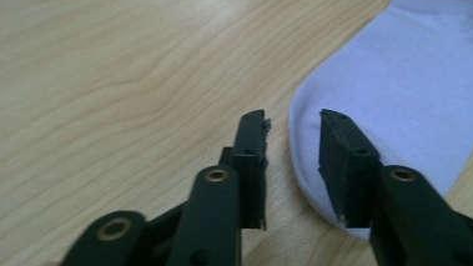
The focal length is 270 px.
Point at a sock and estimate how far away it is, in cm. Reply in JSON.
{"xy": [424, 93], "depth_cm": 13.0}
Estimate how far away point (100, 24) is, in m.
0.176
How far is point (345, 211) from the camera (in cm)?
7.6
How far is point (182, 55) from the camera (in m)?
0.161
